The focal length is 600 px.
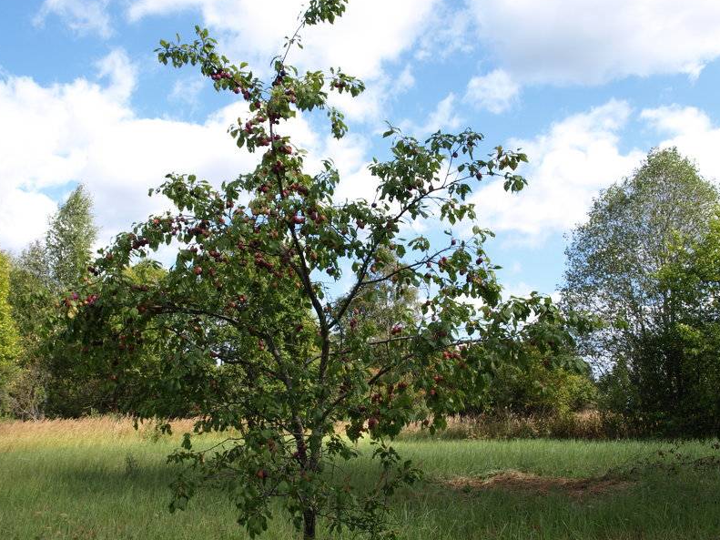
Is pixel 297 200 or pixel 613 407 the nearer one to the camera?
pixel 297 200

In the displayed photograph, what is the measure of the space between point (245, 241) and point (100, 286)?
1.04 metres

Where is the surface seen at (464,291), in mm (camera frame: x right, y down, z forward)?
(704, 151, 4046)

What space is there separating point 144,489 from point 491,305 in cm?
795

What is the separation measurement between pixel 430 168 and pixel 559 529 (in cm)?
466

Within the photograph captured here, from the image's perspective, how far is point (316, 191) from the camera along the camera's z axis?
4.01 m

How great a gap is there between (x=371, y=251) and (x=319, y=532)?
13.4ft

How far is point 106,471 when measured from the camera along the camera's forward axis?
39.5 feet

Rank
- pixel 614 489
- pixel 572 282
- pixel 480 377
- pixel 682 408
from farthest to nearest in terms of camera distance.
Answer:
pixel 572 282 → pixel 682 408 → pixel 614 489 → pixel 480 377

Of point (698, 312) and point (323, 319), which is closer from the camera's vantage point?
point (323, 319)

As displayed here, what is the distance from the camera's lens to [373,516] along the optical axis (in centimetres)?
397

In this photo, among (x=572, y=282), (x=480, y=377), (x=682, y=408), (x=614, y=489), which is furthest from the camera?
(x=572, y=282)

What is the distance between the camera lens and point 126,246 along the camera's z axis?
4280 millimetres

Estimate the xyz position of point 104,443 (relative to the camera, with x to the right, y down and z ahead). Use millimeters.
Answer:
(-8620, 5823, 19484)

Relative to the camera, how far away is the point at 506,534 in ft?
21.1

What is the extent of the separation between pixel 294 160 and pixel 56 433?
1986cm

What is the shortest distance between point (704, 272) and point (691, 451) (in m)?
9.59

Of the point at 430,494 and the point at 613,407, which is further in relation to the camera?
the point at 613,407

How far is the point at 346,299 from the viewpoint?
430cm

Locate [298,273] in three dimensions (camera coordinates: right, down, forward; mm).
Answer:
(-449, 29, 4291)

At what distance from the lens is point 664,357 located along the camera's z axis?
2295 cm

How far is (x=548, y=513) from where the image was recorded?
736 cm

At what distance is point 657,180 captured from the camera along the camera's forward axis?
28.5m
